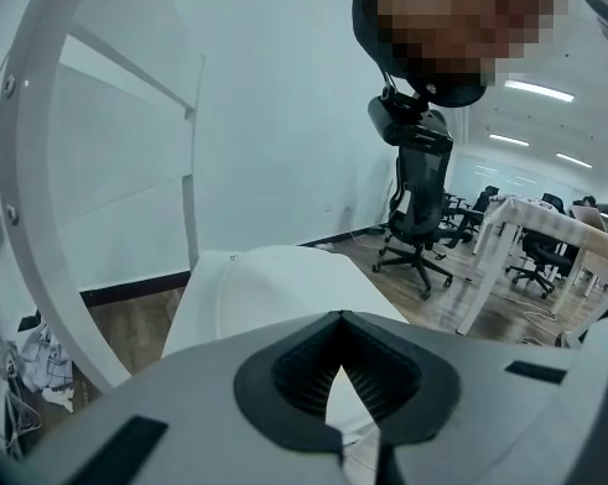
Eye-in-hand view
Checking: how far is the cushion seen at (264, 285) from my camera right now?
About 339 mm.
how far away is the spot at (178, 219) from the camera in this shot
About 744 mm.
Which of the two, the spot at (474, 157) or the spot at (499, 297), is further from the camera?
The spot at (474, 157).
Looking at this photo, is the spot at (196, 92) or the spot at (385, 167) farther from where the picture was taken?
The spot at (385, 167).
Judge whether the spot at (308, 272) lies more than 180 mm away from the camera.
Yep.
